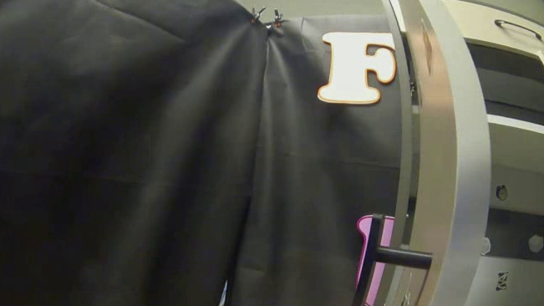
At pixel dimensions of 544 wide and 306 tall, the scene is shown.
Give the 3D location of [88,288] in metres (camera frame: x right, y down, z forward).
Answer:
(-0.315, 0.247, 0.319)

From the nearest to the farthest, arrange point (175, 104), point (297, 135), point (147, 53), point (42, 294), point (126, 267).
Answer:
point (42, 294), point (126, 267), point (147, 53), point (175, 104), point (297, 135)

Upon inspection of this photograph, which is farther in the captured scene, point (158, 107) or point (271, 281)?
point (271, 281)

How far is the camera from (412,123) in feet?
1.086

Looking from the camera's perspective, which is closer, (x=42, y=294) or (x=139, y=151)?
(x=42, y=294)

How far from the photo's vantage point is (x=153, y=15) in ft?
1.626

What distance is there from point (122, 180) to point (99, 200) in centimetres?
6.1

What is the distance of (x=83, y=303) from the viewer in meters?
0.300

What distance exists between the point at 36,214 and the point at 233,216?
1.671 ft

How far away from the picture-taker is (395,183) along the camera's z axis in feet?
2.139

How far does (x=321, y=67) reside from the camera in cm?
83.2

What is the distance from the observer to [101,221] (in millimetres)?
375

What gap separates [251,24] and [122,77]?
626mm

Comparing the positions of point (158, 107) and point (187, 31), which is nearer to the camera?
point (158, 107)

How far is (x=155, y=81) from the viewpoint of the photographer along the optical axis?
0.505 metres

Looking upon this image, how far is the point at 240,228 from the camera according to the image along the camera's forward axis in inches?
28.83

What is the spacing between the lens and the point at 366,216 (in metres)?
0.666

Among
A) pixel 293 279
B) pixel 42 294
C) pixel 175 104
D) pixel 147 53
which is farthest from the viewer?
pixel 293 279

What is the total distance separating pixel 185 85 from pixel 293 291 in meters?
0.686

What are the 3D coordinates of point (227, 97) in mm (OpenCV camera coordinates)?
(-117, -178, 722)

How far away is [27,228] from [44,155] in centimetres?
13.0

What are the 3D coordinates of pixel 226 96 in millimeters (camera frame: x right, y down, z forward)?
(-121, -180, 717)

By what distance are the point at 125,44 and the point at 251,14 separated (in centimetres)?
62.4
